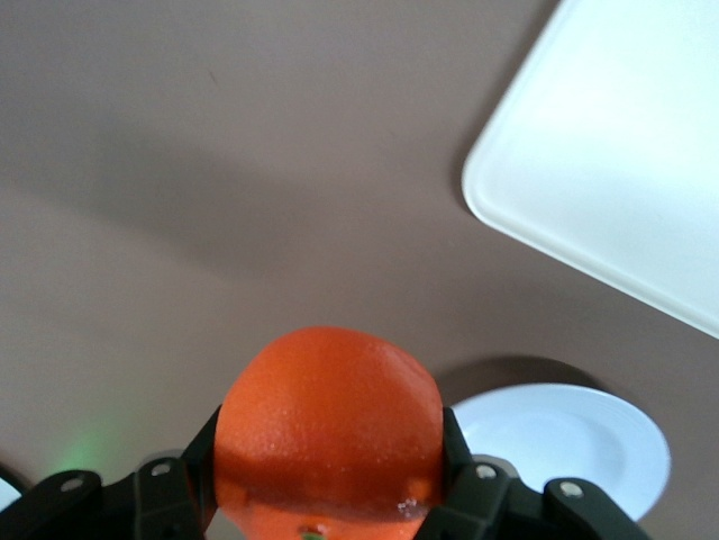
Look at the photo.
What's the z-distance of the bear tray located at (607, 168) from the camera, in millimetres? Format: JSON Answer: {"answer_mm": 278}
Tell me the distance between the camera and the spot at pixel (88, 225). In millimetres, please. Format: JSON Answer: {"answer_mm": 324}
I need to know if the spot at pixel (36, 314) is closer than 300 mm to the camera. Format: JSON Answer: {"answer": false}
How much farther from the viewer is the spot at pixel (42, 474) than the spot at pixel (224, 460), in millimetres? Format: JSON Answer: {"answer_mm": 346}
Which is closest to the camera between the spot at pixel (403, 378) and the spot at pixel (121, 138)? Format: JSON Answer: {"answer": "spot at pixel (403, 378)"}
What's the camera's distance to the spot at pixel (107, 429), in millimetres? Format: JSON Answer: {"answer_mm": 428}
